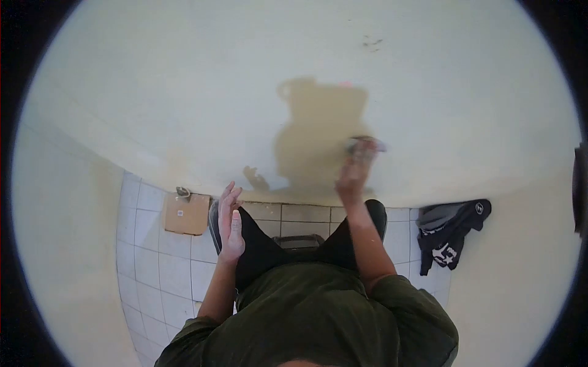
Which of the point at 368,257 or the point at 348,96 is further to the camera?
the point at 368,257

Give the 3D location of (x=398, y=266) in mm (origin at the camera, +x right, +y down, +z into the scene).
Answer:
(706, 549, 1119)

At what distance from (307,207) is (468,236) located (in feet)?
3.859

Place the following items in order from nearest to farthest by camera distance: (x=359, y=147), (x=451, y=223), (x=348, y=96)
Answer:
(x=348, y=96) → (x=359, y=147) → (x=451, y=223)

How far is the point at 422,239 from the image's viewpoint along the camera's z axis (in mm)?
1023

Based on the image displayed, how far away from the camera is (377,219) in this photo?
2.338 feet

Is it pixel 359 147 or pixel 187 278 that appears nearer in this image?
pixel 359 147

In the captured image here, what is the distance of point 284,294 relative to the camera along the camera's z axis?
12.72 inches

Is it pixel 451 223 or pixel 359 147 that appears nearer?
pixel 359 147

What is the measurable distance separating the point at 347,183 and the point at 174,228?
107.6 centimetres

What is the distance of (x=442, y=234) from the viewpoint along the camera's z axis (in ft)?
3.031

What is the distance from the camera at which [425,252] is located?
1012mm

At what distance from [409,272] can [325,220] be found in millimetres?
730

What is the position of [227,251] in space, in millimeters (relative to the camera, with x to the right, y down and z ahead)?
(-151, 131, 366)

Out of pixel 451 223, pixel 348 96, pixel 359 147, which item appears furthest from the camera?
pixel 451 223

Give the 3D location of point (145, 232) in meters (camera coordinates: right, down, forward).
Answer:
(-1.088, 0.303, 0.982)

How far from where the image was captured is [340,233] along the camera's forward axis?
690 mm

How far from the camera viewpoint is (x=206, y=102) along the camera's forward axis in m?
1.663

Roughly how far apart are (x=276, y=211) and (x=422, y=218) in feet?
3.247

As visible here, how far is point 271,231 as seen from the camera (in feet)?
3.650

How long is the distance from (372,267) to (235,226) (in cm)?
33.0

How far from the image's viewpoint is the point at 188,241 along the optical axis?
39.87 inches

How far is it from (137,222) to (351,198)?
1449 millimetres
